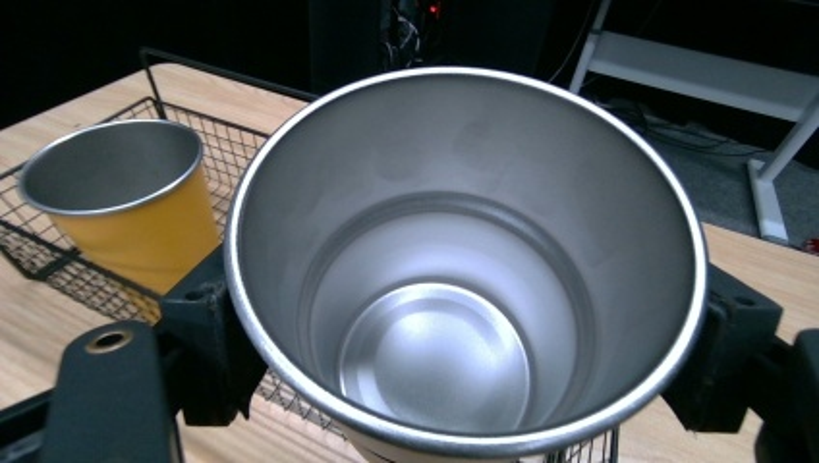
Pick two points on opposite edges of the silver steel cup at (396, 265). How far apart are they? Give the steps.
Actual size ≈ 7.4 cm
Edges: (226, 265), (706, 265)
Apparent size = 706 - 226 = 480 px
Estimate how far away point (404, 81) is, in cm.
8.9
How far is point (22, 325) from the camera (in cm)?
27.4
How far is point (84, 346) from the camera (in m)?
0.059
